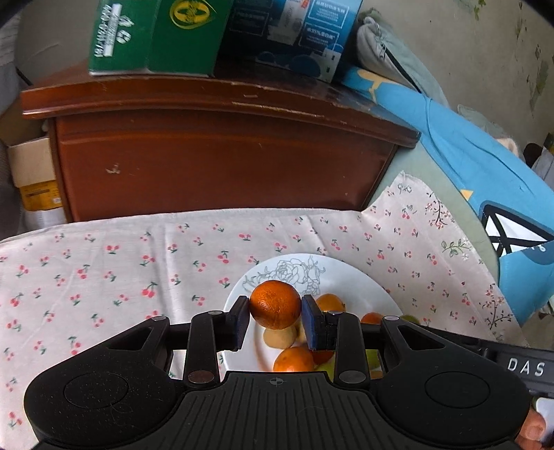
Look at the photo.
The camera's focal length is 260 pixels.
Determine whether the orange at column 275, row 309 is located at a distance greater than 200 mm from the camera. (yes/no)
no
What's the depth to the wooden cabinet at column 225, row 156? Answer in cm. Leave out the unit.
26.2
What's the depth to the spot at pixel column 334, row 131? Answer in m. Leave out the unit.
0.285
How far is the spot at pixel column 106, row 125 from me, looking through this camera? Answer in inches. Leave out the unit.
7.1
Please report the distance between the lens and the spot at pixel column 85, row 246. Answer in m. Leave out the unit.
0.222
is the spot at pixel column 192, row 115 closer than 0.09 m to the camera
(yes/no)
no
